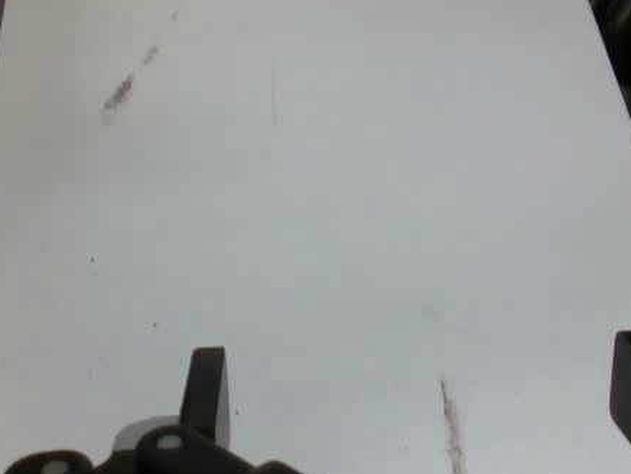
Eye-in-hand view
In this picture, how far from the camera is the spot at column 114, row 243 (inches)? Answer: About 14.5 inches
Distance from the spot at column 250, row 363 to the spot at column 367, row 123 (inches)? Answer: About 5.0 inches
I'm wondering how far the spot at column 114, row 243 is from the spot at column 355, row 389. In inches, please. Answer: About 4.7 inches
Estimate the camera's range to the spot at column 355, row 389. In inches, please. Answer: About 14.0 inches
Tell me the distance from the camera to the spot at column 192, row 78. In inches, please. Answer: About 16.0 inches
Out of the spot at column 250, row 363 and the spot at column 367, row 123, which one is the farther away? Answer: The spot at column 367, row 123
